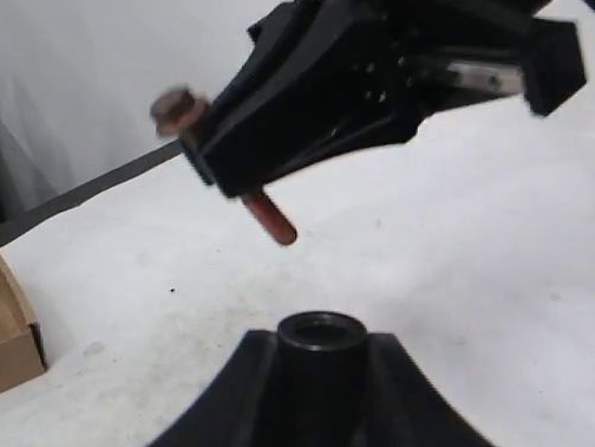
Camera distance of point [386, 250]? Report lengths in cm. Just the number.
52.2
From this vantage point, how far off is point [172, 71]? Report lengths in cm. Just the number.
103.4
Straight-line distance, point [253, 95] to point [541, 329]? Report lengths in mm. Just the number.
302
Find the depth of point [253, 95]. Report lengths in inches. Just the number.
7.7
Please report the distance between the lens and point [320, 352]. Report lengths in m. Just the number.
0.103
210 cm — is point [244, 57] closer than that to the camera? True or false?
True
